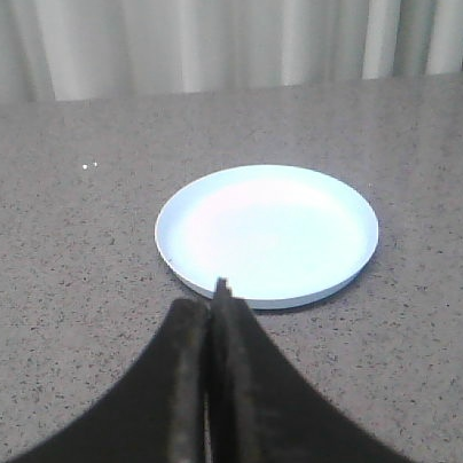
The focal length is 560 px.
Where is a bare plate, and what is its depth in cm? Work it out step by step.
Position in the image: (267, 235)
Endpoints: (155, 237), (378, 237)
Size in pixels = 378 - 155 = 223 px
Real size ≈ 18.0 cm
Depth = focal length * real size / size in pixels = 560 * 18.0 / 223 = 45.2 cm
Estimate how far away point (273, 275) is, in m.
0.44
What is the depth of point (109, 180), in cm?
58.0
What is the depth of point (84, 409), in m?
0.35
